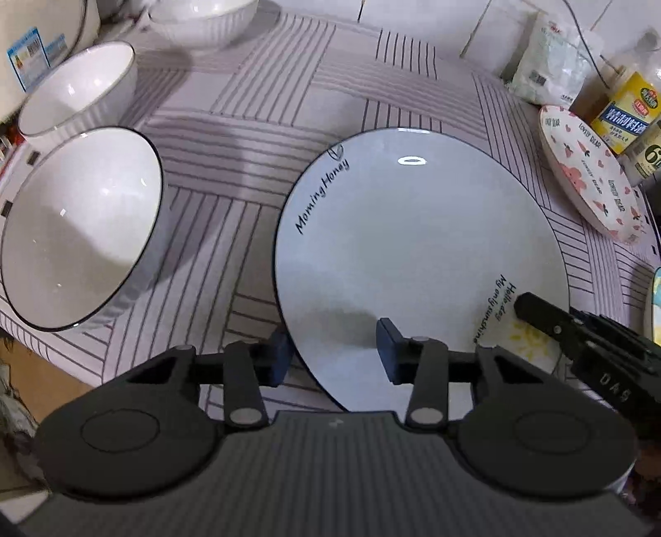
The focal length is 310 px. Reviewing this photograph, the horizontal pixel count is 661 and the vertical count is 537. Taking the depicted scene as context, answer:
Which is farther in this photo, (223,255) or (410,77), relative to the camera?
(410,77)

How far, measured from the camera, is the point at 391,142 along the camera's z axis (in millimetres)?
191

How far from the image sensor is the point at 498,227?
197mm

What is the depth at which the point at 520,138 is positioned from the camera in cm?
29.5

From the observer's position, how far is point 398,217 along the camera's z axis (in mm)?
191

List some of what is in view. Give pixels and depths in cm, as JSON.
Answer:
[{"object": "striped desk", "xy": [256, 123], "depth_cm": 23.6}]

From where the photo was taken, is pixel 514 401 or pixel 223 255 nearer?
pixel 514 401

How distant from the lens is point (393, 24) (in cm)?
29.6

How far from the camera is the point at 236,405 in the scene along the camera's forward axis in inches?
2.60

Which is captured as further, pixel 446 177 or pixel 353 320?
pixel 446 177

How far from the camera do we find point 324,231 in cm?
17.1

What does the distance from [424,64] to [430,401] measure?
0.383m

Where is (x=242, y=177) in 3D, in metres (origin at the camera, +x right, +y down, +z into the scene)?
(-0.068, -0.064, 0.217)

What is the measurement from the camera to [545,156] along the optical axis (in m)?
0.295

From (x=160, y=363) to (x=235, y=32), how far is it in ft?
1.059

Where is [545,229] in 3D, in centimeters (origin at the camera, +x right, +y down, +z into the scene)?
(15.0, -2.4, 18.3)

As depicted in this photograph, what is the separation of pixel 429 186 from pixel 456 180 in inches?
0.83

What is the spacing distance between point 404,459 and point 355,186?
159 millimetres
